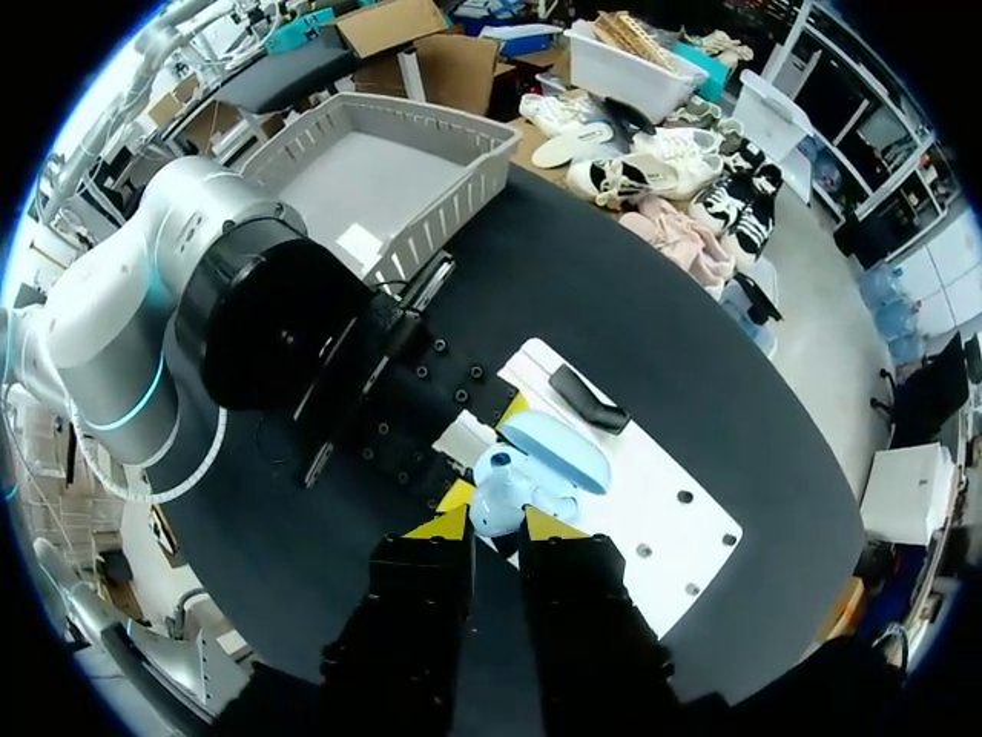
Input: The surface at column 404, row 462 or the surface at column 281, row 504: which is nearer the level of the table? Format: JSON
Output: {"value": "surface at column 281, row 504"}
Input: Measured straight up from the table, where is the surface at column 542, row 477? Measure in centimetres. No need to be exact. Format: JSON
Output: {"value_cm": 14}
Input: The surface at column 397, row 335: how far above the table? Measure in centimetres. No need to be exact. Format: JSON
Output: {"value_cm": 15}
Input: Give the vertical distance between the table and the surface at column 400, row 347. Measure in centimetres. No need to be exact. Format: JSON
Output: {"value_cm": 15}
